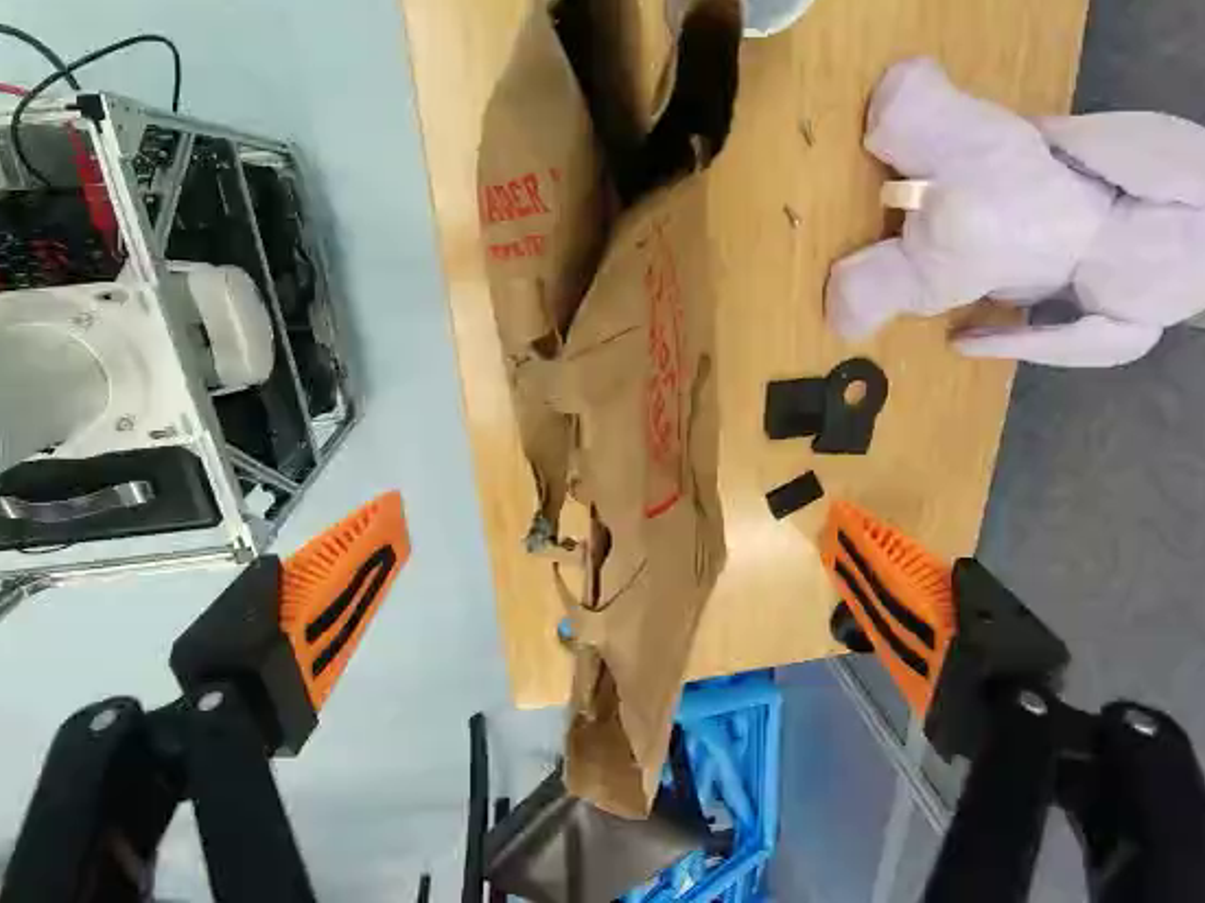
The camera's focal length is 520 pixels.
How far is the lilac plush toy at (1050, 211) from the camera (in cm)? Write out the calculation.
Physical size ≈ 20.0 cm
Endpoints: (1016, 360), (1073, 117)
Size in the image = sqrt((1073 - 1016)^2 + (360 - 117)^2) = 250 px
Distance = focal length * physical size / size in the image = 520 * 20.0 / 250 = 41.6 cm
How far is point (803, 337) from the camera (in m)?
0.522
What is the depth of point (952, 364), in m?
0.556
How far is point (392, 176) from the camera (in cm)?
100.7
